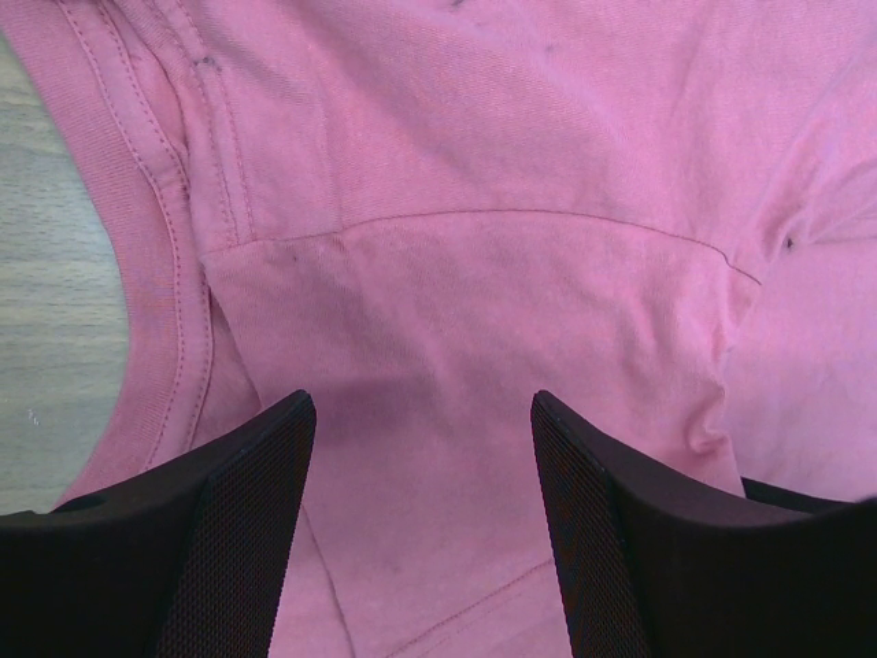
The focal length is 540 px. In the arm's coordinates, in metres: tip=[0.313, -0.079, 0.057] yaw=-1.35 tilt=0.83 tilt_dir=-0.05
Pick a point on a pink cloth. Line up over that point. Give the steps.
Pink cloth: pixel (421, 213)
Going straight down, the gripper lands at: (392, 371)
Error right in the image: about 0.011 m
Error up in the image: about 0.056 m
Image right, in the arm's axes = (cos(yaw), sin(yaw)) = (cos(-1.35), sin(-1.35)) = (0.219, -0.976)
Image up, in the arm's axes = (-sin(yaw), cos(yaw)) = (0.976, 0.219)
Move = error right * image right + error up * image up = 0.011 * (0.219, -0.976) + 0.056 * (0.976, 0.219) = (0.057, 0.002) m
New position = tip + move = (0.313, -0.079) + (0.057, 0.002) = (0.370, -0.077) m
Length of the move = sqrt(0.057^2 + 0.002^2) = 0.057 m
Lined up before the move (within 0.02 m)? 0.057 >= 0.02, so no
